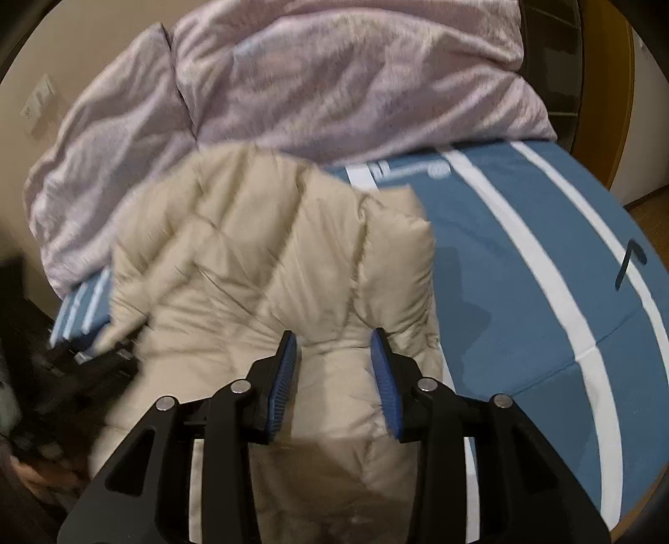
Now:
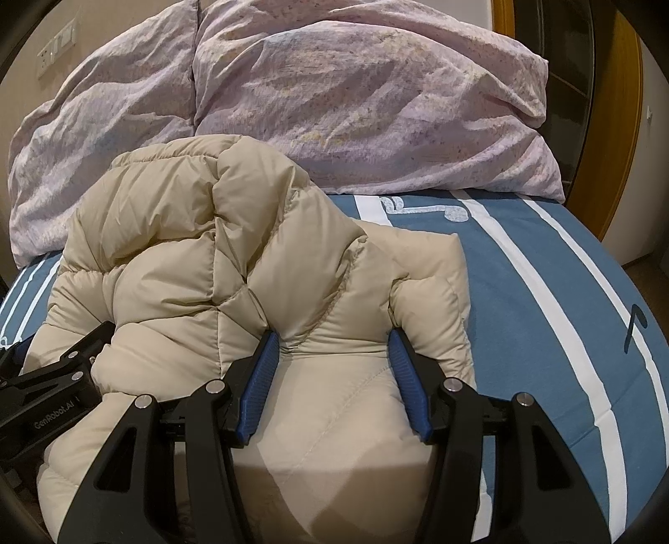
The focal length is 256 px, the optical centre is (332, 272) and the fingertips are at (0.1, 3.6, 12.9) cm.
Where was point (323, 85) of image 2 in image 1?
[294, 80]
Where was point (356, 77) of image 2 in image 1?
[321, 66]
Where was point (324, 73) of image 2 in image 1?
[293, 69]
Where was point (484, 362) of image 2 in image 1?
[464, 305]
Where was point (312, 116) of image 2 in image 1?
[293, 108]
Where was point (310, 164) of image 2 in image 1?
[303, 149]
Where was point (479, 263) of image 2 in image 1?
[458, 212]
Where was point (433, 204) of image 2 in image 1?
[417, 162]
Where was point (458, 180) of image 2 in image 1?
[438, 137]
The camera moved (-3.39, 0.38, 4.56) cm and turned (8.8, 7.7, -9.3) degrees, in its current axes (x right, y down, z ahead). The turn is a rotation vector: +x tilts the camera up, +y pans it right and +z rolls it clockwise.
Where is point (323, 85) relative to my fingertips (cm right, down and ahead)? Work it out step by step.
Match in image 1: (294, 80)
Lens distortion: too large to triangulate
Estimated depth ≈ 22.3 cm
Right of the camera ≈ -1.0 cm
Down from the camera ≈ -20.3 cm
From the fingertips = (right, down, depth) - fingertips = (-1.0, -20.3, 22.3) - (0.1, 3.6, 12.9) = (-1.1, -23.9, 9.4) cm
Between the fingers? no
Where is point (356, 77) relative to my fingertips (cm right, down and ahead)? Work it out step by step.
Match in image 1: (321, 66)
Lens distortion: too large to triangulate
Estimated depth ≈ 21.5 cm
Right of the camera ≈ 2.5 cm
Down from the camera ≈ -20.9 cm
From the fingertips = (right, down, depth) - fingertips = (2.5, -20.9, 21.5) - (0.1, 3.6, 12.9) = (2.4, -24.5, 8.6) cm
Between the fingers? no
